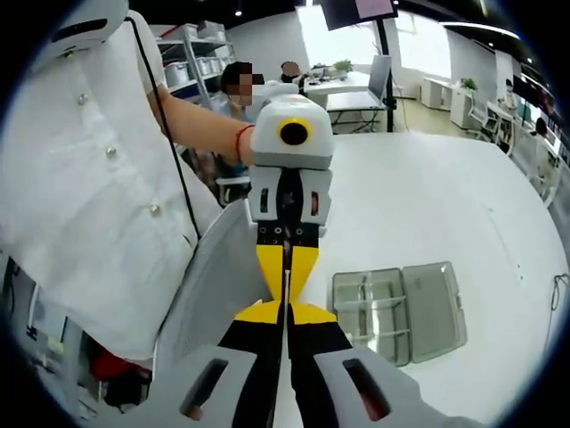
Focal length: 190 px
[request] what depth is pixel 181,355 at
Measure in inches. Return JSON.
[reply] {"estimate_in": 6.3}
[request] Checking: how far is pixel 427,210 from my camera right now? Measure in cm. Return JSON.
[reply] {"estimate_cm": 36.3}
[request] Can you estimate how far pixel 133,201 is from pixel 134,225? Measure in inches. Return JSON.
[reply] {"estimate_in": 1.0}
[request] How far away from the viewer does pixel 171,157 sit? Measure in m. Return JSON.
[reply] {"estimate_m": 0.222}
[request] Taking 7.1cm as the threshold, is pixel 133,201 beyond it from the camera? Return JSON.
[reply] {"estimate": true}
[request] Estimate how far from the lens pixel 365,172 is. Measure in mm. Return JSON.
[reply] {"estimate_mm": 505}
